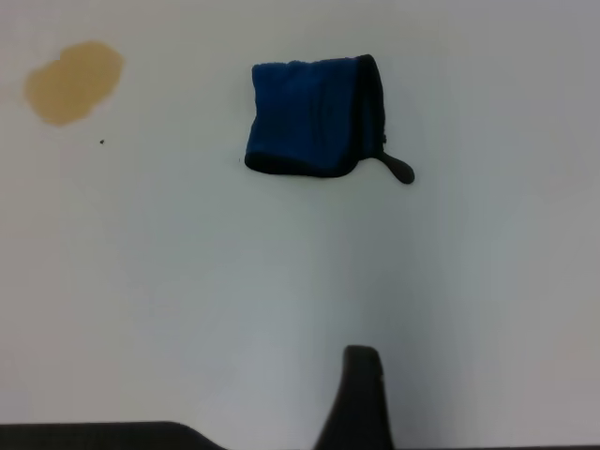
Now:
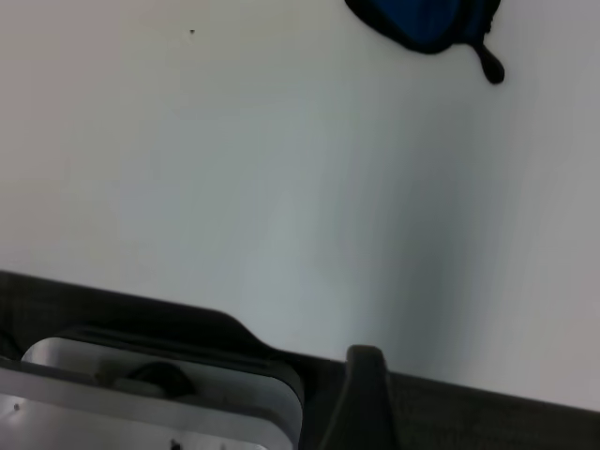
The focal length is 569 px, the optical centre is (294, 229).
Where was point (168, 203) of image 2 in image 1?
[96, 310]
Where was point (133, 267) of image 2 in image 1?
[66, 386]
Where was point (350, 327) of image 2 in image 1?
[308, 402]
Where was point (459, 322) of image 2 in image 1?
[419, 371]
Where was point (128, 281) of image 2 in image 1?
[62, 403]
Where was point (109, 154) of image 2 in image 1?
[30, 272]
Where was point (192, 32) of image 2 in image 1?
[102, 144]
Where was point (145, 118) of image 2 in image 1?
[65, 230]
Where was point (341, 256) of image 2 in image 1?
[284, 326]
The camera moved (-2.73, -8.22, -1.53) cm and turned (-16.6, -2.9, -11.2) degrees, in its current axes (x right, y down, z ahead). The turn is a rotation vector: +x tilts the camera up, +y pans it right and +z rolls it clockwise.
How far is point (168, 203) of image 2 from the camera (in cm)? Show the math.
Same point in image 1: (96, 310)
Lens distortion: small
With the camera's turn undone = (96, 310) rotated by (16.6, 2.9, 11.2) degrees = (130, 108)
Disparity in y = 108 - 203 = -95 px
Pixels from centre = 108 - 229 = -121 px
Depth = (focal length * move down - pixels from centre * move ahead) / disparity = (569 * (-8.22) - (-121) * (-1.53)) / (-95) = (-4677.18 - 185.13) / (-95) = -4862.31 / (-95) = 51.2 cm
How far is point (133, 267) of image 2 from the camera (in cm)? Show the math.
Same point in image 1: (66, 386)
Lens distortion: small
With the camera's turn undone = (66, 386) rotated by (16.6, 2.9, 11.2) degrees = (95, 175)
Disparity in y = 175 - 267 = -92 px
Pixels from centre = 175 - 229 = -54 px
Depth = (focal length * move down - pixels from centre * move ahead) / disparity = (569 * (-8.22) - (-54) * (-1.53)) / (-92) = (-4677.18 - 82.62) / (-92) = -4759.8 / (-92) = 51.7 cm
